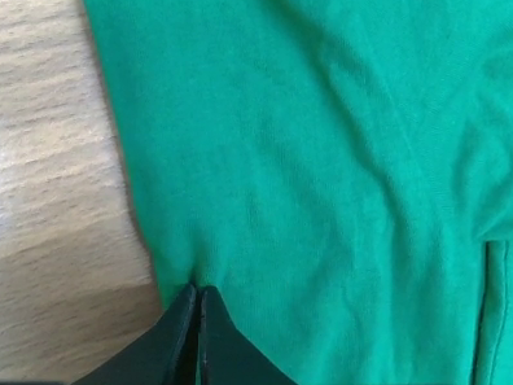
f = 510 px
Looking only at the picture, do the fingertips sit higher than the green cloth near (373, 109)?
No.
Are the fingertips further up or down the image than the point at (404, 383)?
In the image, the fingertips appear further up.
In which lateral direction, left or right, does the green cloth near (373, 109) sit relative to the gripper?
To line up with the green cloth near (373, 109), the gripper must shift right.
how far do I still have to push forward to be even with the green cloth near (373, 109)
The along-axis distance from the fingertips to the green cloth near (373, 109) works out to 5 cm.
